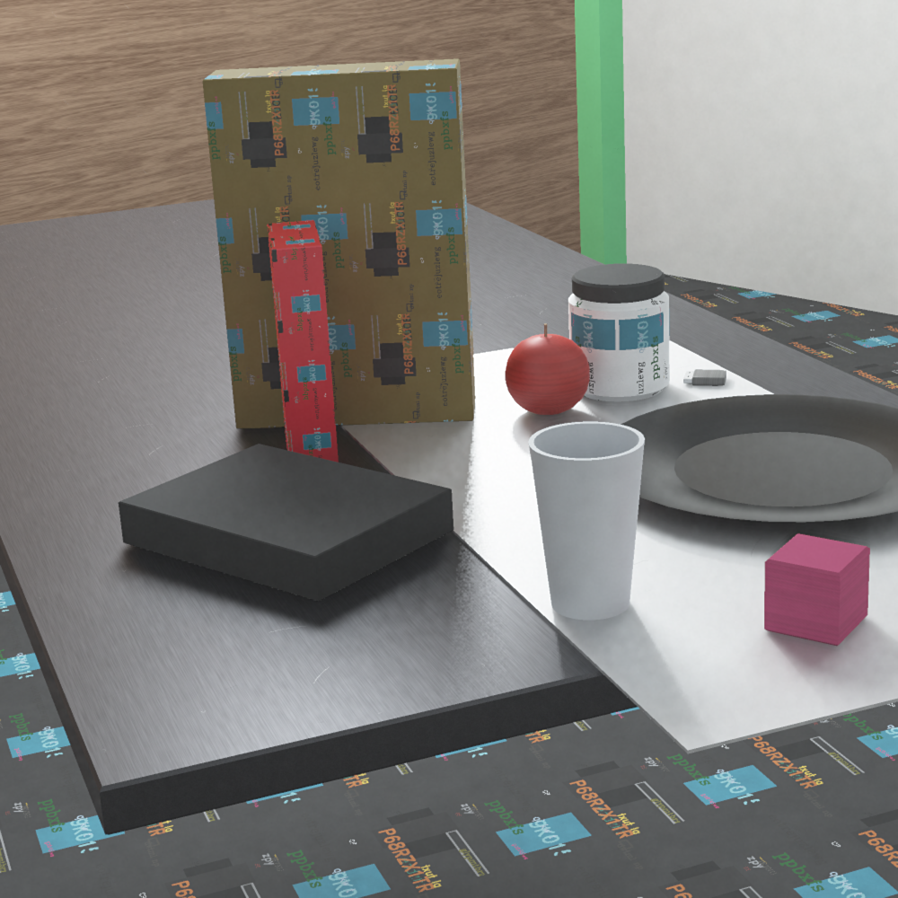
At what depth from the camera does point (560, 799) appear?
7.967 feet

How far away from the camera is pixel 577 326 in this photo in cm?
137.9

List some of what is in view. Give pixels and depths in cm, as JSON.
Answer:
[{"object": "box", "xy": [370, 225], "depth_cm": 130.9}]

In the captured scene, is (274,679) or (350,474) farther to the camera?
(350,474)

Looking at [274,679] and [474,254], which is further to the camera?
[474,254]

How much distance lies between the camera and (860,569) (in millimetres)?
970

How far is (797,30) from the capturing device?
4659 millimetres

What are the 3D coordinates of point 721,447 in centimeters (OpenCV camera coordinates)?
(19.9, -0.1, 126.1)

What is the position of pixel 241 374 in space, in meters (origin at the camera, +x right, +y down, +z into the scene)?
(-0.163, -0.058, 1.354)

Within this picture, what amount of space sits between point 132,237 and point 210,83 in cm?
82.6

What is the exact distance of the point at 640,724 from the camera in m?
2.620

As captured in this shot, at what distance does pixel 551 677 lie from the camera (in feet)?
3.103

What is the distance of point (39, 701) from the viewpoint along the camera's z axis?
9.152 feet

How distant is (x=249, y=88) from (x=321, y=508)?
0.353 m

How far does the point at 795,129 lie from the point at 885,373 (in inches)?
35.16

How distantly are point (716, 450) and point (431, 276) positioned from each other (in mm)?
255

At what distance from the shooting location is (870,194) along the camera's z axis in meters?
4.631

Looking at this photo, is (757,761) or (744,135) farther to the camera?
(744,135)
